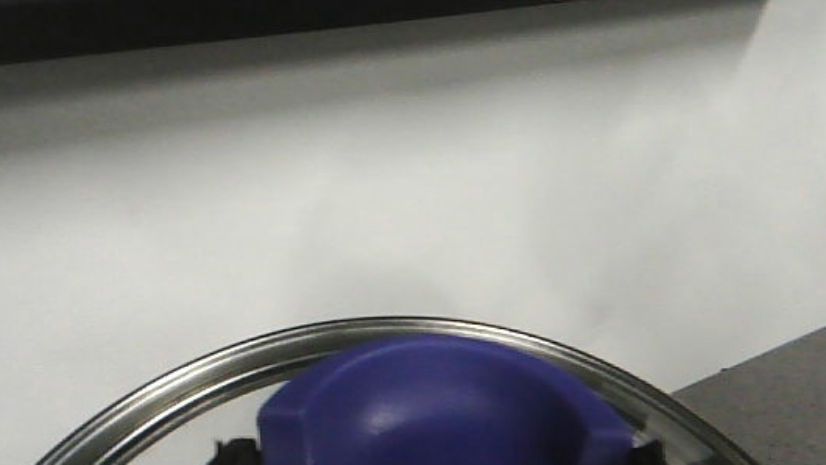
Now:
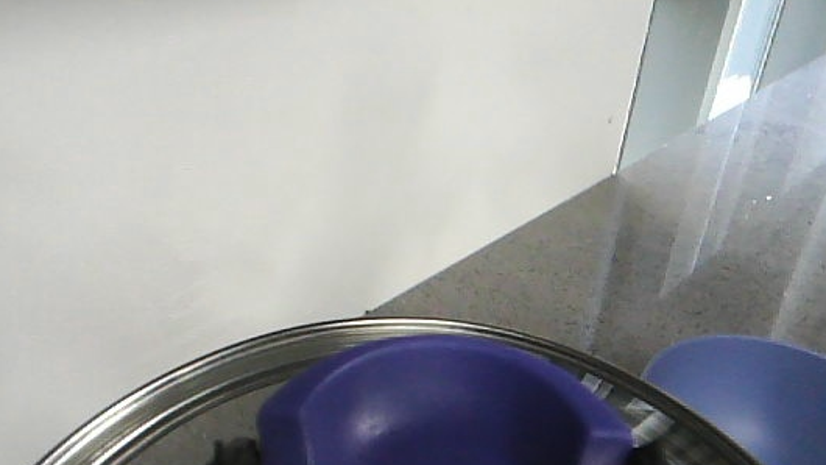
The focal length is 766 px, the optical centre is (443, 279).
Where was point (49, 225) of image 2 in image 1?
[523, 277]
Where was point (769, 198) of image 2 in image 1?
out of view
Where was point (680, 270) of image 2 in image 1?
out of view
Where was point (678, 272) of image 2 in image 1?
out of view
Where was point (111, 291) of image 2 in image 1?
[550, 331]
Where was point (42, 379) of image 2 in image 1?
hidden
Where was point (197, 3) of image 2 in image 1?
[644, 112]
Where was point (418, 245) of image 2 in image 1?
[781, 318]
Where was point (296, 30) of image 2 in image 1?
[711, 129]
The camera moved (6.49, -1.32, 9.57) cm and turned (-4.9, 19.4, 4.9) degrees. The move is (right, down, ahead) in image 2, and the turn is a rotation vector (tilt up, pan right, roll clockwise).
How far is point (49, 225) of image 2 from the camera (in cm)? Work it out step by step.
In image 1: (523, 277)
Lens distortion: small
Without the rotation = (523, 277) rotated by (4.9, -19.4, -4.9) degrees = (257, 214)
Parallax in x = 257 - 49 = 208 px
Pixels from centre = 257 - 443 = -186 px
Depth = (focal length · move right - pixels from centre · move ahead) / parallax = (766 · 6.49 - (-186) · 9.57) / 208 = (4971.34 - (-1780.02)) / 208 = 6751.36 / 208 = 32.5 cm
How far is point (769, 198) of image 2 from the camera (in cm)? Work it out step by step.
In image 1: out of view, so can't triangulate
Estimated depth ≈ 73.5 cm
